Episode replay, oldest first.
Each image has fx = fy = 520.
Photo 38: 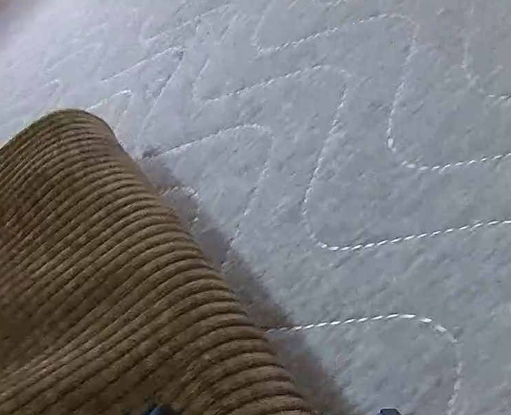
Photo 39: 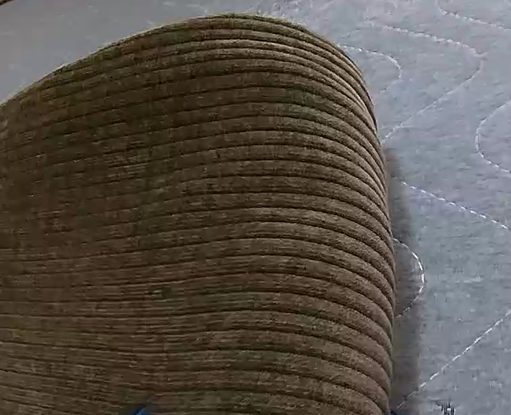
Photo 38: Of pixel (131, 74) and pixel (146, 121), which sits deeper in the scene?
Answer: pixel (131, 74)
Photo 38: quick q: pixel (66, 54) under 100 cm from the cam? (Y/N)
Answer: Y
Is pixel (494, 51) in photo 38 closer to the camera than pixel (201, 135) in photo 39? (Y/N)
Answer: N
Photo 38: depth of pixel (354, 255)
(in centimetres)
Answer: 22.7 cm
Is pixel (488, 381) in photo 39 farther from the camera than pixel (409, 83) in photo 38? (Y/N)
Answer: N
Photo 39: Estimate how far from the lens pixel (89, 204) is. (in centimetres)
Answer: 18.1 cm
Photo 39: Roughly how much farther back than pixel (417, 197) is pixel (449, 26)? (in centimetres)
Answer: 9.8 cm
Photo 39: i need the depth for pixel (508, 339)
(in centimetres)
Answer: 19.7 cm
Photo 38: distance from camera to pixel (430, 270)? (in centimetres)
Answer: 20.3 cm
